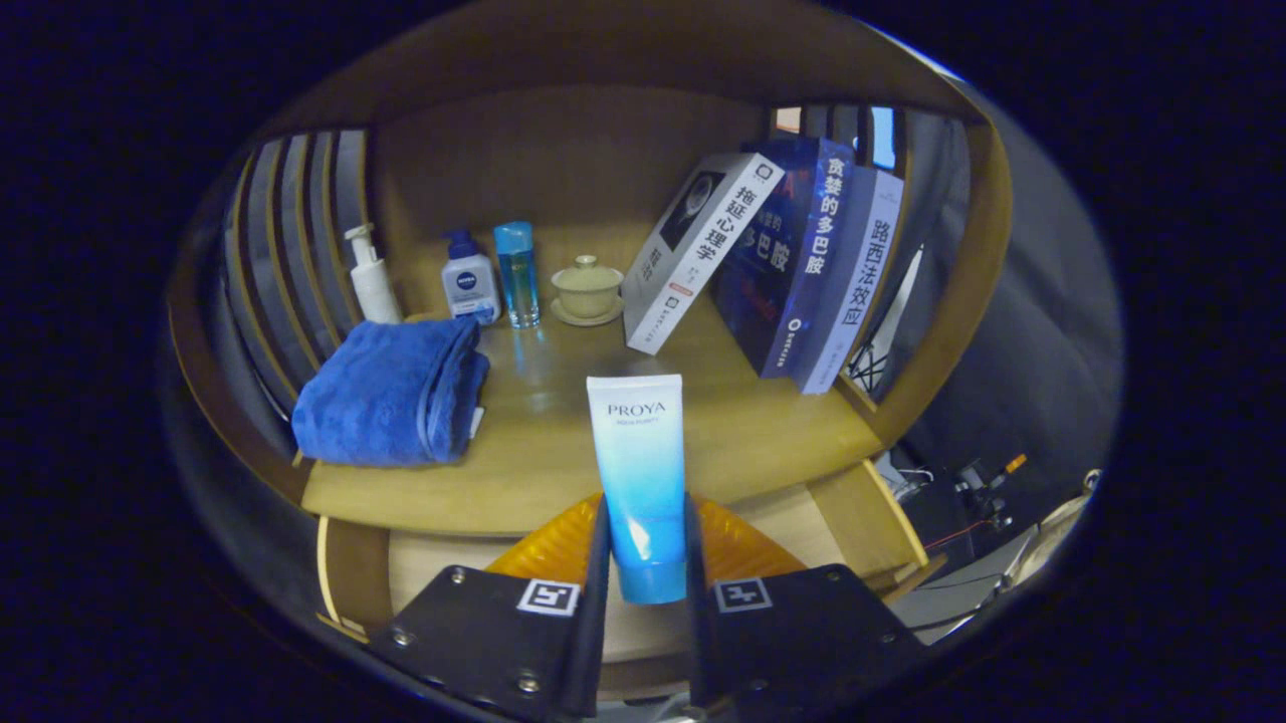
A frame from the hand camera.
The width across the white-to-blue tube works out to 34 mm.
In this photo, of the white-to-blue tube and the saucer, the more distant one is the saucer.
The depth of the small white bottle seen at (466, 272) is 310 mm.
